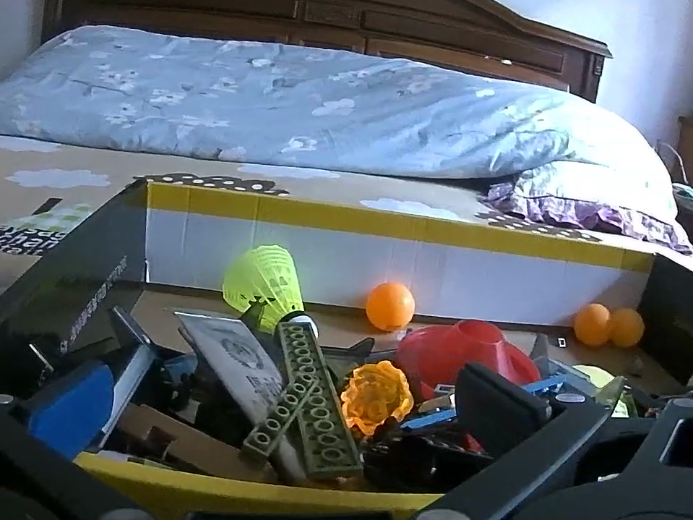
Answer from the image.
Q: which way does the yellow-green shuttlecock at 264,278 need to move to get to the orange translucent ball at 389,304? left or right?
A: right
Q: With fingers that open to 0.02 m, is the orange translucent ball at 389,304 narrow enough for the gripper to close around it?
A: no
